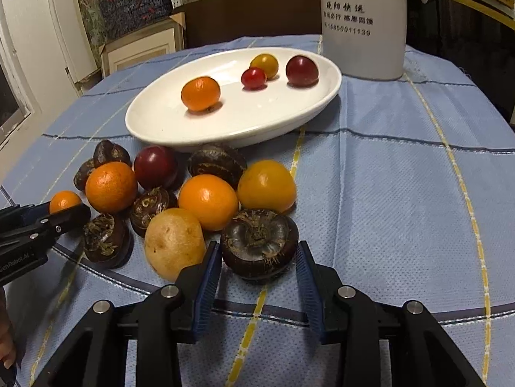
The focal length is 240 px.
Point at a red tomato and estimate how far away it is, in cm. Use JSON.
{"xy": [254, 78], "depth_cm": 26.6}
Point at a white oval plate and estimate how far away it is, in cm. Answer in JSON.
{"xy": [248, 117], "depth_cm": 23.7}
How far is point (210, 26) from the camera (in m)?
0.95
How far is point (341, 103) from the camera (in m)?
0.25
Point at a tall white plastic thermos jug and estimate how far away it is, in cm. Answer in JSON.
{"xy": [354, 23], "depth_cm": 24.2}
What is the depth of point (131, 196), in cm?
16.6
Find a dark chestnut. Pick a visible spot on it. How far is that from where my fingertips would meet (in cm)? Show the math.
Where the fingertips would meet: pixel (261, 253), depth ~ 12.9 cm
Dark chestnut: pixel (258, 242), depth ~ 11.5 cm
Ahead = object depth - fingertip depth = 11.5 - 12.9 = -1.4 cm
Right of the fingertips ~ -0.1 cm
Down from the fingertips ~ -1.0 cm
Total distance = sqrt(ahead**2 + right**2 + down**2) = sqrt((-1.4)**2 + (-0.1)**2 + (-1.0)**2) = 1.7 cm
